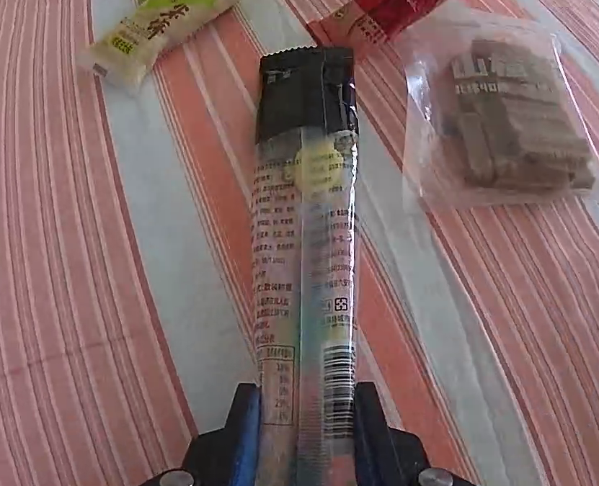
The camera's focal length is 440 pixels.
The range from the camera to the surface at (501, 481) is 4.9 inches.
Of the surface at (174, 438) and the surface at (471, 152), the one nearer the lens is the surface at (174, 438).
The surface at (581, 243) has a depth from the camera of 6.7 inches.
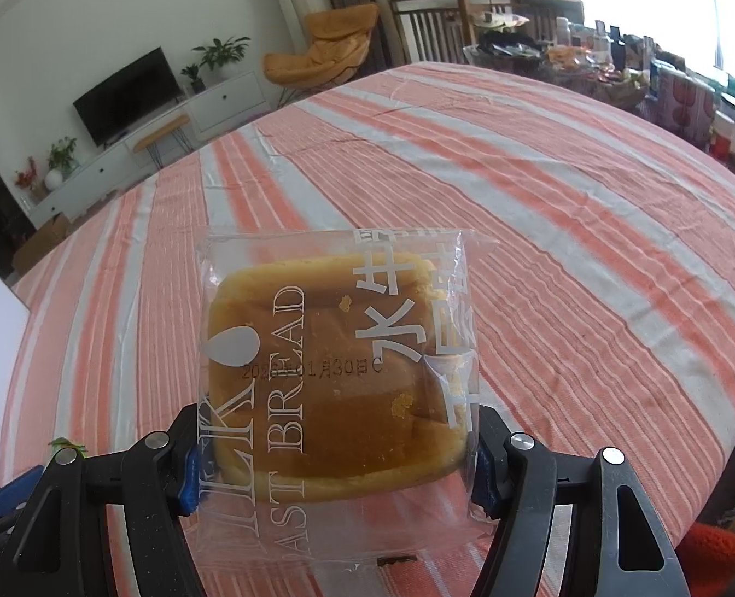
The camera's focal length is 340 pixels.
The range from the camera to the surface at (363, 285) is 4.0 inches.
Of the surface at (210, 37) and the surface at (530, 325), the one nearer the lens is the surface at (530, 325).
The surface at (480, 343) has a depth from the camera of 6.3 inches.
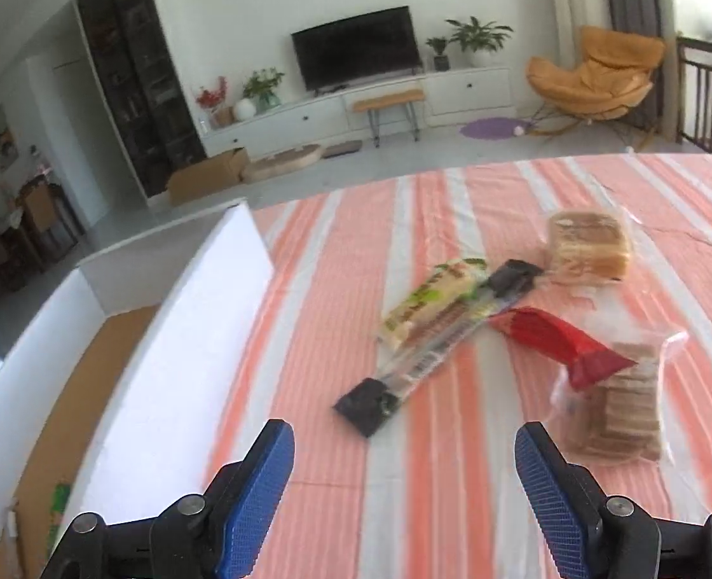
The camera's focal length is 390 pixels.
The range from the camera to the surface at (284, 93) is 106.4 inches.
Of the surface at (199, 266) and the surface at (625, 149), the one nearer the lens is the surface at (199, 266).
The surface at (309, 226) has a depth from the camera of 21.0 inches.
